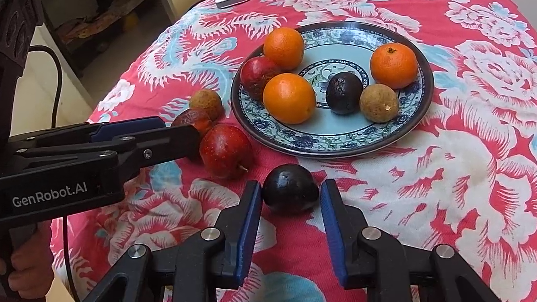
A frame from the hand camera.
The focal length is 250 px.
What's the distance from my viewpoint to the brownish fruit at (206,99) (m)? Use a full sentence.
In this image, the depth of the brownish fruit at (206,99) is roughly 0.173 m.
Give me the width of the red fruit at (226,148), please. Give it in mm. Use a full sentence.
In reality, the red fruit at (226,148) is 32 mm wide.
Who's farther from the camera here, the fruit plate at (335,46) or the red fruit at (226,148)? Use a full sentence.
From the camera's viewpoint, the farther of the fruit plate at (335,46) and the red fruit at (226,148) is the fruit plate.
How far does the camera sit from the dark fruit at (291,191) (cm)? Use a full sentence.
The camera sees the dark fruit at (291,191) at a depth of 11.5 cm.
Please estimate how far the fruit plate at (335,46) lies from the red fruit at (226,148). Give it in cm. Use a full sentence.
The Euclidean distance from the fruit plate at (335,46) to the red fruit at (226,148) measures 13.9 cm.
